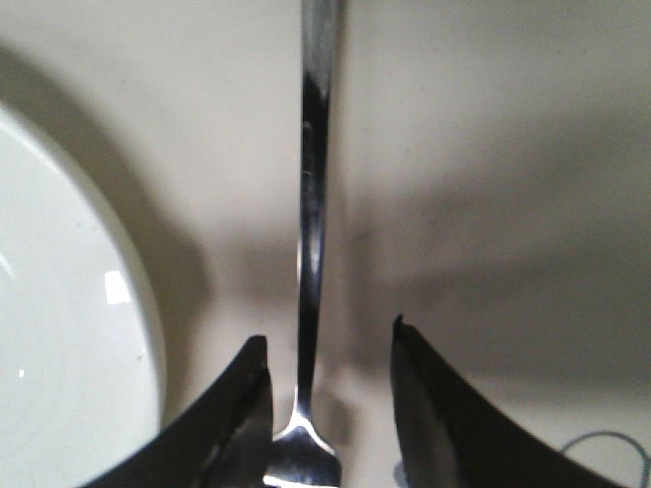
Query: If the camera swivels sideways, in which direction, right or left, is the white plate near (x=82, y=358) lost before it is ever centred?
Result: Right
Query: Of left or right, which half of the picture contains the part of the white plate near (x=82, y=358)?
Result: Left
